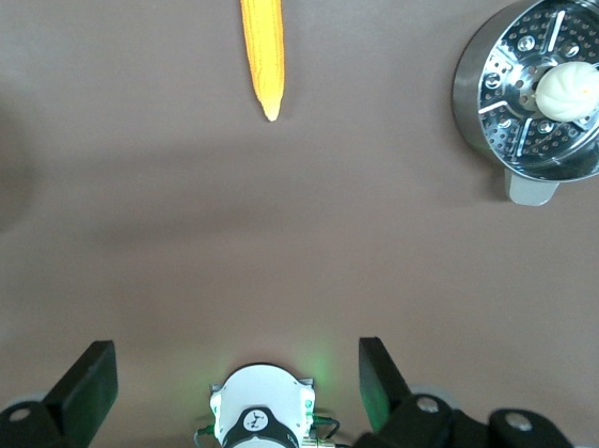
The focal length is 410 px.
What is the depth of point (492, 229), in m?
0.64
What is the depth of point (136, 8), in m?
0.56
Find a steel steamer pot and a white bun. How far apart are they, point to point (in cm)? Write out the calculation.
Steel steamer pot: at (477, 95), depth ≈ 50.0 cm
White bun: at (567, 91), depth ≈ 52.3 cm
Gap across the image ≈ 12.8 cm
Depth gap = 52.3 - 50.0 = 2.3 cm
Straight-line distance = sqrt(gap across the image^2 + depth gap^2) = sqrt(12.8^2 + 2.3^2) = 13.0 cm
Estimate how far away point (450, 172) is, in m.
0.61
